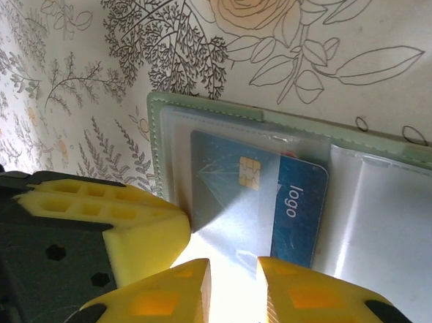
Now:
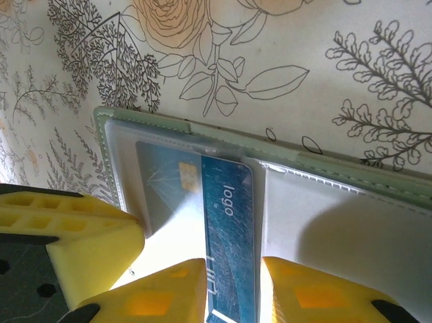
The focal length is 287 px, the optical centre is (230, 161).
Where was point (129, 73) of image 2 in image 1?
[189, 58]
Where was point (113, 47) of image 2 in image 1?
[174, 29]
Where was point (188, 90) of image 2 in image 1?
[261, 76]
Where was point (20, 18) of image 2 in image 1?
[67, 3]
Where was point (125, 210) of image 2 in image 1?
[171, 201]
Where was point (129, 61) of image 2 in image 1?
[192, 44]
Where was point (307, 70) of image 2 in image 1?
[422, 51]
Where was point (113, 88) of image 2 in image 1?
[167, 74]
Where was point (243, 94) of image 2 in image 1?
[332, 79]
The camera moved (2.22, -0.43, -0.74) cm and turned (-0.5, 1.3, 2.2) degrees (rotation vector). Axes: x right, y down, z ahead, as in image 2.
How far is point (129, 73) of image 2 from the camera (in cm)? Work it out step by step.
Match in image 1: (189, 58)
Lens distortion: small
Without the rotation = (189, 58) rotated by (0.5, -1.3, -2.2) degrees = (178, 57)
Disparity in x = 178 - 129 = 49 px
Pixels from centre = 178 - 230 = -52 px
Depth = (focal length * move right - pixels from centre * move ahead) / disparity = (287 * 2.22 - (-52) * (-0.74)) / 49 = (637.14 - 38.48) / 49 = 598.66 / 49 = 12.2 cm
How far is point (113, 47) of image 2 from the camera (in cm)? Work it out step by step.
Match in image 1: (174, 29)
Lens distortion: small
Without the rotation = (174, 29) rotated by (0.5, -1.3, -2.2) degrees = (162, 28)
Disparity in x = 162 - 113 = 49 px
Pixels from centre = 162 - 230 = -68 px
Depth = (focal length * move right - pixels from centre * move ahead) / disparity = (287 * 2.22 - (-68) * (-0.74)) / 49 = (637.14 - 50.32) / 49 = 586.82 / 49 = 12.0 cm
